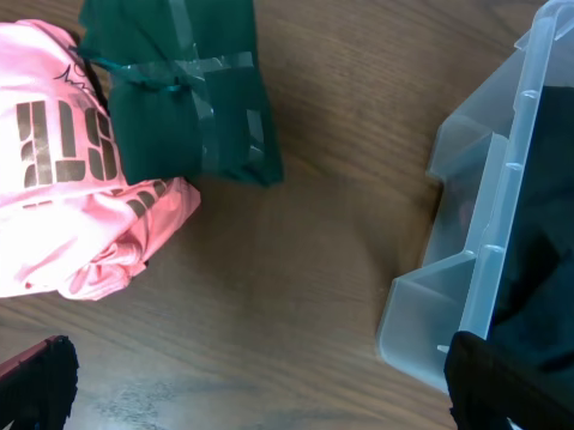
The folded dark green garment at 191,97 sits 11 in from the camera.
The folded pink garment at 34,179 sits 10 in from the camera.
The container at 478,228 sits 9 in from the camera.
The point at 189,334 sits 11 in from the camera.
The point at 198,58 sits 12 in from the camera.
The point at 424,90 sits 15 in from the camera.
